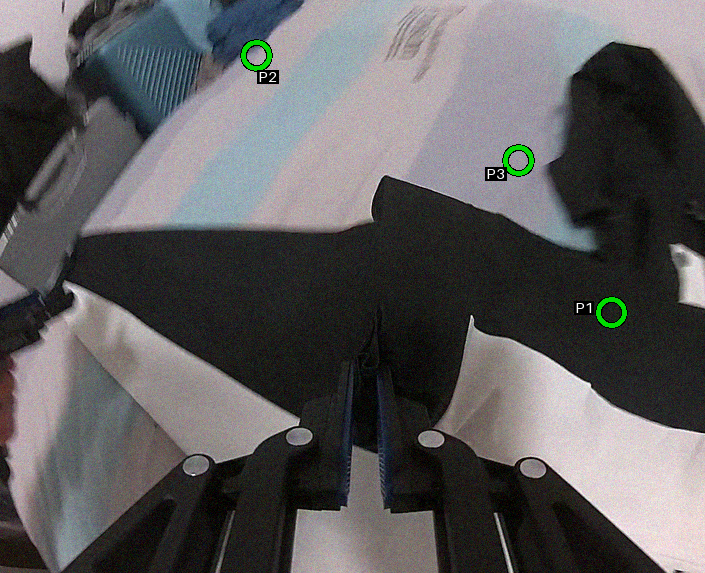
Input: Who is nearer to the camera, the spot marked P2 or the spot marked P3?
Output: The spot marked P3 sits closer.
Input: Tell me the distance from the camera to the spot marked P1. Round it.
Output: The camera is 18 centimeters from the spot marked P1.
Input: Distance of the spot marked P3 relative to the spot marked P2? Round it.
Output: Roughly 61 centimeters.
